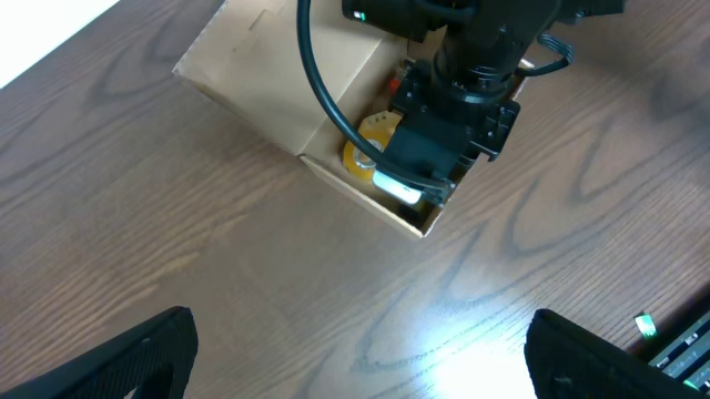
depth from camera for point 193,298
about 42.0 centimeters
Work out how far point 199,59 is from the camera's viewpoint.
about 36.7 centimeters
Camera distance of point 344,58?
about 34.2 centimeters
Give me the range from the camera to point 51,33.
about 48.0 centimeters
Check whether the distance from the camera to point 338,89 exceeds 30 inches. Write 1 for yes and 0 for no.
0
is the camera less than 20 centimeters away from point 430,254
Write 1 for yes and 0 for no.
0
